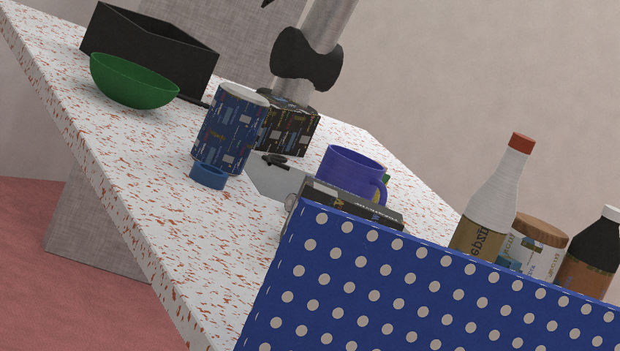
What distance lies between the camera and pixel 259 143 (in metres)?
2.838

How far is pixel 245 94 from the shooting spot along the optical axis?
256.3 centimetres

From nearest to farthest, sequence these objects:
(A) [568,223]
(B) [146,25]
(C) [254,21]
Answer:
(B) [146,25] → (C) [254,21] → (A) [568,223]

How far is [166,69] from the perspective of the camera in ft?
9.717

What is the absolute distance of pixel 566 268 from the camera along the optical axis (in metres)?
2.436

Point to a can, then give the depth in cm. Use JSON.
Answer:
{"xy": [230, 128], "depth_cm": 255.8}

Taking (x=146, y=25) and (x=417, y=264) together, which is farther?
(x=146, y=25)

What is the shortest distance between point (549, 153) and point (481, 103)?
0.288m

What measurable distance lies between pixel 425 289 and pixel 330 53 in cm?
143.1

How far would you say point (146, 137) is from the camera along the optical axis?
2603 mm

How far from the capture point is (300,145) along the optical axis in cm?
292.3

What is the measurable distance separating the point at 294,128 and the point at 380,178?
0.318m

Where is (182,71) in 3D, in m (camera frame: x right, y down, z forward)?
(-0.197, -0.161, 2.981)

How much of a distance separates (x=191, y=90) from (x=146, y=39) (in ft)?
0.429

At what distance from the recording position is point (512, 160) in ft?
7.645

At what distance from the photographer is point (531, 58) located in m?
6.010

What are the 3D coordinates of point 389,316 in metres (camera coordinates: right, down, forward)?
(0.072, 0.128, 1.751)

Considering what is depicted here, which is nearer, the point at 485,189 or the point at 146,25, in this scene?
the point at 485,189
